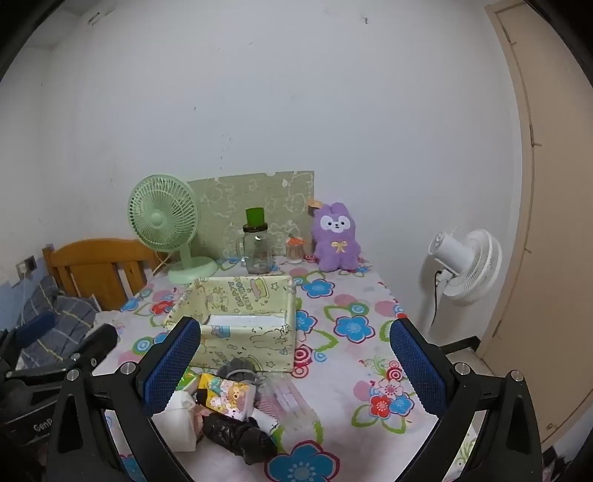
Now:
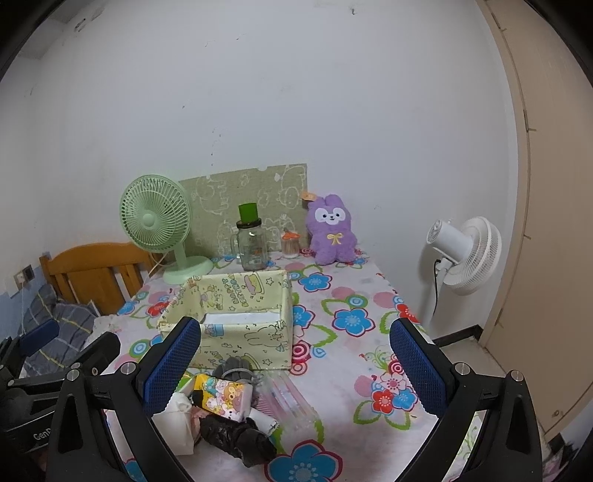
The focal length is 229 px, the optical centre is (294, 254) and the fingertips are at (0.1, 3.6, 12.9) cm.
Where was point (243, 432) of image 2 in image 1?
[246, 430]
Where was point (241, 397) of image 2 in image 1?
[245, 397]
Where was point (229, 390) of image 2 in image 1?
[234, 390]
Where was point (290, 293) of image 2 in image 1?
[295, 298]
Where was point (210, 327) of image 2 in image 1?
[217, 328]
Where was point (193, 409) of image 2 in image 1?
[197, 407]
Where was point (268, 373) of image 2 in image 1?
[270, 375]
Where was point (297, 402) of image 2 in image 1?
[298, 403]
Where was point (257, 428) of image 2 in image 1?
[259, 427]
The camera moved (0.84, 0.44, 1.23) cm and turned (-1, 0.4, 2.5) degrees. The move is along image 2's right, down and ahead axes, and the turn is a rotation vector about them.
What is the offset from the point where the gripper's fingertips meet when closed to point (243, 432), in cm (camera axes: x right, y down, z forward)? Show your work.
Match in image 1: (246, 430)
Lens distortion: too large to triangulate
Depth: about 18.1 cm
Right of the camera: about -5.4 cm
Down from the camera: about 18.6 cm
From the fingertips = (right, down, depth) - fingertips = (-5.4, 18.6, 18.1) - (0.1, 3.6, 12.9) = (-5.5, 15.0, 5.2) cm
If I closed now, would that point be between the fingertips? no
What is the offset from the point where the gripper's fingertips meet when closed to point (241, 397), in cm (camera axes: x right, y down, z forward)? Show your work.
Match in image 1: (245, 397)
Lens distortion: too large to triangulate
Depth: about 22.2 cm
Right of the camera: about -6.2 cm
Down from the camera: about 16.6 cm
From the fingertips = (right, down, depth) - fingertips = (-6.2, 16.6, 22.2) - (0.1, 3.6, 12.9) = (-6.3, 13.0, 9.3) cm
If I closed now, would that point be between the fingertips? no
